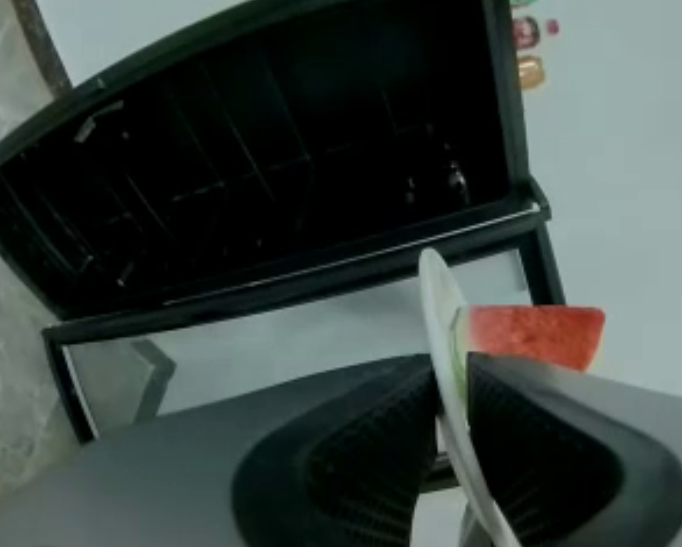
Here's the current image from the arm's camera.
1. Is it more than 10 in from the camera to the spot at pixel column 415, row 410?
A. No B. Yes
A
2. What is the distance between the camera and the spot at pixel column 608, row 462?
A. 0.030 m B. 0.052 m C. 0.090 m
B
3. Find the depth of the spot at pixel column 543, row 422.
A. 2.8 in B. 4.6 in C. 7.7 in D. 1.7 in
A
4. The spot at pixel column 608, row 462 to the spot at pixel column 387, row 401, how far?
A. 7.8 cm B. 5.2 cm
B
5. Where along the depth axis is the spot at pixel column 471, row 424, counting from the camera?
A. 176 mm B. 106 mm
B
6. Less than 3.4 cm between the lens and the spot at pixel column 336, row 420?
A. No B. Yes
A
